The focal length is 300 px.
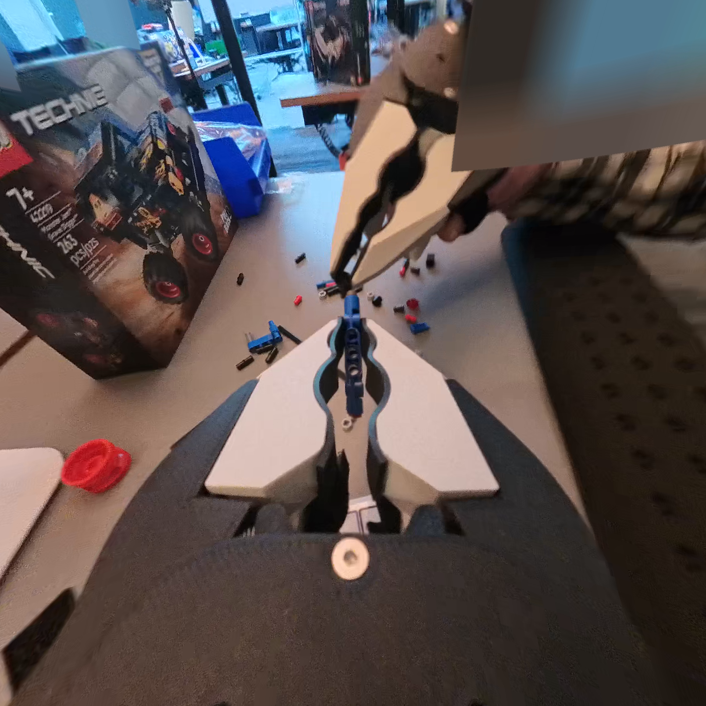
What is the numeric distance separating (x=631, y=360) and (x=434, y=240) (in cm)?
22.2

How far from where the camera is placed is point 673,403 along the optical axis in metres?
0.171

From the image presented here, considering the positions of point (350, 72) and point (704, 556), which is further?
point (350, 72)

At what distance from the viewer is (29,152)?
17.1cm

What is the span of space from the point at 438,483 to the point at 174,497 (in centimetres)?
5.6

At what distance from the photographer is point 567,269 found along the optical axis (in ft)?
0.844

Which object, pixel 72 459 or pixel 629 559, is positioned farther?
pixel 72 459

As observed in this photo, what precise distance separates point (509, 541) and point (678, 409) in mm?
194

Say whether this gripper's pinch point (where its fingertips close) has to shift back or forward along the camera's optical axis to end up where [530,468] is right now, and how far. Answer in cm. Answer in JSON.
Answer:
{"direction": "back", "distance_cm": 8.4}

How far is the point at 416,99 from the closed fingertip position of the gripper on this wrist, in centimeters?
13.0

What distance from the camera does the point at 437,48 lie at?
162 mm

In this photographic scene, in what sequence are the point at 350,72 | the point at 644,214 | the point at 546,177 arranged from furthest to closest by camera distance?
the point at 350,72 → the point at 644,214 → the point at 546,177

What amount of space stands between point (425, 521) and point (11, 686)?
0.232 meters

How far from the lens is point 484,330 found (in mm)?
250

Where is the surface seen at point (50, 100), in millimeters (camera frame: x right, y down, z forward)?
(-188, -157, 184)

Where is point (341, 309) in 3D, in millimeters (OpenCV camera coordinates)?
(-11, -43, 289)

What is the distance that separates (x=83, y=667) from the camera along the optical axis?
0.039m

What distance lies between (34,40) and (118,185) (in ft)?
23.120

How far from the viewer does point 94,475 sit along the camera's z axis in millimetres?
187

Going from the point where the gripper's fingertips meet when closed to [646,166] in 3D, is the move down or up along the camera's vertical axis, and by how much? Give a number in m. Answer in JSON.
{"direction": "up", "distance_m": 0.125}

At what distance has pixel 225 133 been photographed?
1.505 feet

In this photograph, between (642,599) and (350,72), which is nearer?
(642,599)

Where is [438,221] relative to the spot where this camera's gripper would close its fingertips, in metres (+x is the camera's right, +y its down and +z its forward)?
(0.044, -0.053, 0.003)

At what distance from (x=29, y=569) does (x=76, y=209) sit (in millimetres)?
224

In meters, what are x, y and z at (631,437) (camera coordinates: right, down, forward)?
(0.154, 0.047, 0.163)

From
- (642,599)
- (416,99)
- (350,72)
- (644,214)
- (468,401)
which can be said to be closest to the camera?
(468,401)

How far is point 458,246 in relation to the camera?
33.1 cm
